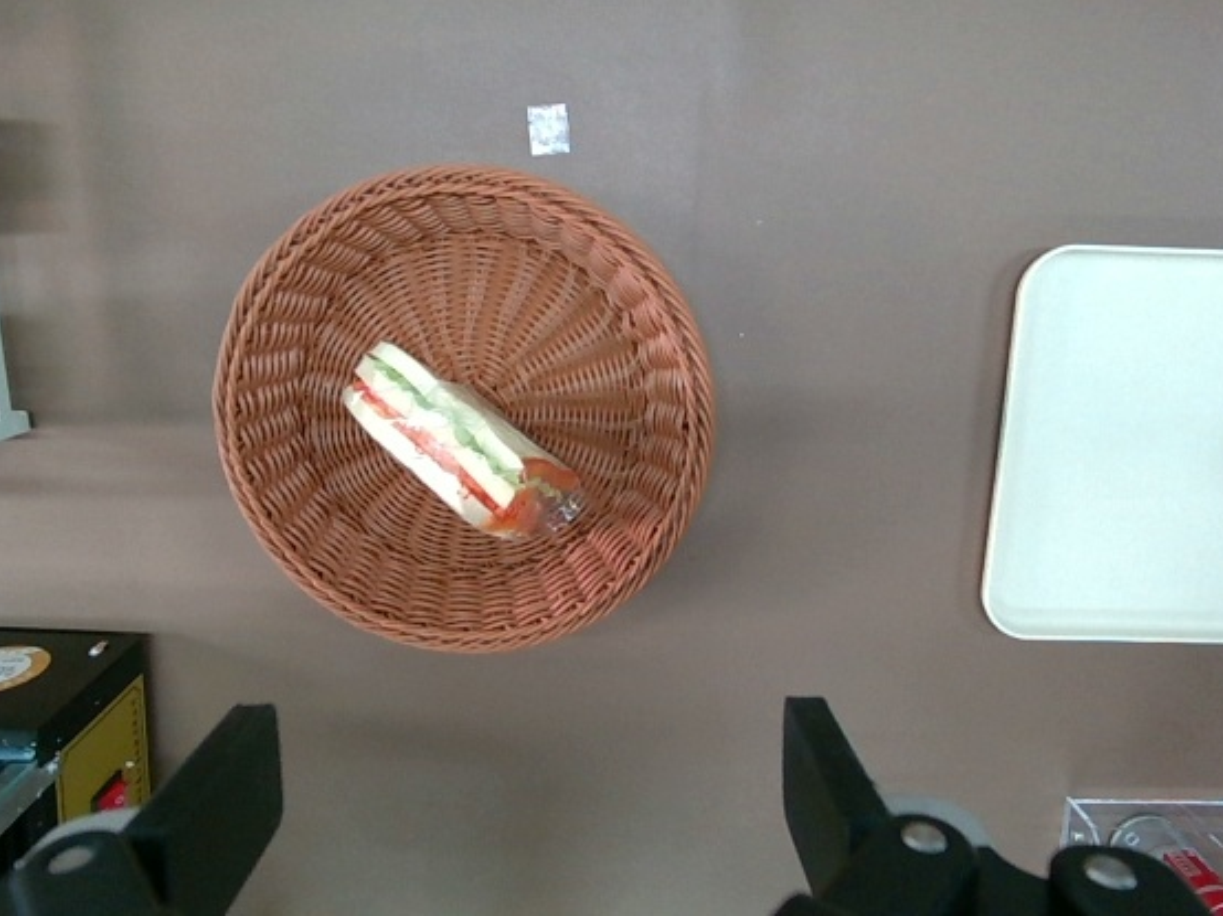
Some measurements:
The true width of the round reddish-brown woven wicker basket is 29 cm.
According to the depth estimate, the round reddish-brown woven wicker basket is 50 cm from the camera.
